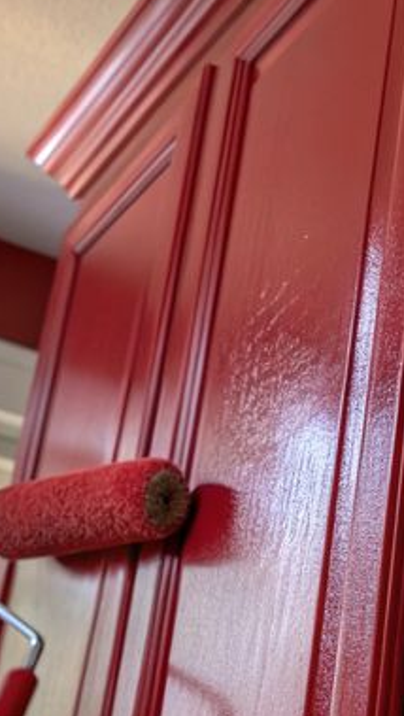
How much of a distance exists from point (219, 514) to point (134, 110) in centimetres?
65

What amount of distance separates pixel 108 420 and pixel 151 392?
13 cm

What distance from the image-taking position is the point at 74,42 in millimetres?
1794

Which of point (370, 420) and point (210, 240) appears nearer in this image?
point (370, 420)

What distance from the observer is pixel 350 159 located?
1.04 meters

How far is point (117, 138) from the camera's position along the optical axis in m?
1.65

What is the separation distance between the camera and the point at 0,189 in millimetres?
2200

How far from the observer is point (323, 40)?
1156mm

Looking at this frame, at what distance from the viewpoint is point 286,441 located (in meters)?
1.02

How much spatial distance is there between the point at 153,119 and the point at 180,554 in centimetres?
60

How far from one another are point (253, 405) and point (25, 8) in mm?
843

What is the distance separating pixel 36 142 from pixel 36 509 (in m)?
0.68

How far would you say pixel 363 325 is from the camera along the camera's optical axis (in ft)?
3.10

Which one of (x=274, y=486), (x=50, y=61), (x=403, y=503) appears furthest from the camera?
(x=50, y=61)

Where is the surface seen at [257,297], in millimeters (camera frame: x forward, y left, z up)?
(1141, -46, 50)

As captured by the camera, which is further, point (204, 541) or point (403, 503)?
point (204, 541)

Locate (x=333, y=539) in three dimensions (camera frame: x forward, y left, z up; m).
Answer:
(0.91, -0.09, -0.12)

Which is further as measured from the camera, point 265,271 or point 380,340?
point 265,271

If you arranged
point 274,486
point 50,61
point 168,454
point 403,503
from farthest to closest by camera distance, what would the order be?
1. point 50,61
2. point 168,454
3. point 274,486
4. point 403,503

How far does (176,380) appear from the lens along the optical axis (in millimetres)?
1268

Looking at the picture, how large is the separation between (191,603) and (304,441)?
0.65 feet

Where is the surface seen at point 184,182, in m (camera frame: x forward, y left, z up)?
(1.37, 0.02, 0.17)

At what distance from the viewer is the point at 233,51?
1351 mm
